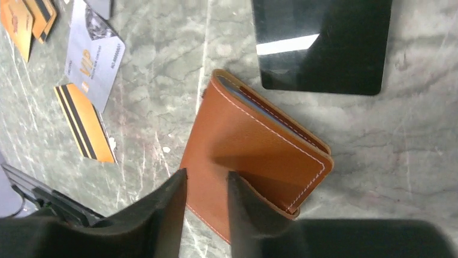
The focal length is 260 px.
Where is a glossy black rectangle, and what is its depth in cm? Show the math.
Position in the image: (323, 45)
Endpoints: (257, 48), (386, 48)
Size in the image = 386 - 257 = 129 px
Real size ≈ 5.4 cm
Depth = focal length * real size / size in the image = 260 * 5.4 / 129 = 10.9 cm
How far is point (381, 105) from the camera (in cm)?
10.7
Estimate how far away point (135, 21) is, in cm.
17.0
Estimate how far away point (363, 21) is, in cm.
9.5
